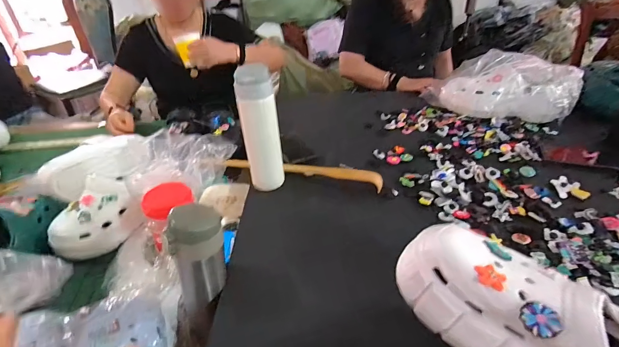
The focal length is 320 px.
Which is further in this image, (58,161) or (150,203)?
(58,161)

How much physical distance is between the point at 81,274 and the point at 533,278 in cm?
69.8

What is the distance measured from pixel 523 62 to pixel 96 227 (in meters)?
1.053

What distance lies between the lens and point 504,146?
708 mm

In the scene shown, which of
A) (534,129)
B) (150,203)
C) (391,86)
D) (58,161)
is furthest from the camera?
(391,86)

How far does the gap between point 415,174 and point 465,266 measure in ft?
1.198

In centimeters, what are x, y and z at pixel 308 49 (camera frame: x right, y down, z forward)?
(-0.9, -97.4, 249.5)

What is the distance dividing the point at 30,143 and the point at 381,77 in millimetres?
1149

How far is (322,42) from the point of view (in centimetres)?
244.8

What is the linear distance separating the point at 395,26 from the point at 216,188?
88.5 cm

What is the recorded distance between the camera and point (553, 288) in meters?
0.273

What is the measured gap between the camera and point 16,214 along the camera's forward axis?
57.5 centimetres

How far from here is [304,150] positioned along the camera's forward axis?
0.746 meters

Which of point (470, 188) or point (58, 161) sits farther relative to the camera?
point (58, 161)

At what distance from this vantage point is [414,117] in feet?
2.731

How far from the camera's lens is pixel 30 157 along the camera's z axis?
3.054 feet

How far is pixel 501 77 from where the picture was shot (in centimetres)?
77.7

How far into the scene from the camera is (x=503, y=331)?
277 millimetres

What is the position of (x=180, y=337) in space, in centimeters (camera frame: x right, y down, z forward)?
(-18.5, 23.3, 45.7)

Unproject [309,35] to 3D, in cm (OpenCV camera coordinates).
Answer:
(-0.1, -109.3, 252.2)

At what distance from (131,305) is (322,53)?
231.8 cm

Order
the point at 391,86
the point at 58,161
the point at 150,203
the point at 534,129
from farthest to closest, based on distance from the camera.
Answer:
the point at 391,86, the point at 534,129, the point at 58,161, the point at 150,203

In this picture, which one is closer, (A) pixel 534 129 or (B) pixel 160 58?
(A) pixel 534 129
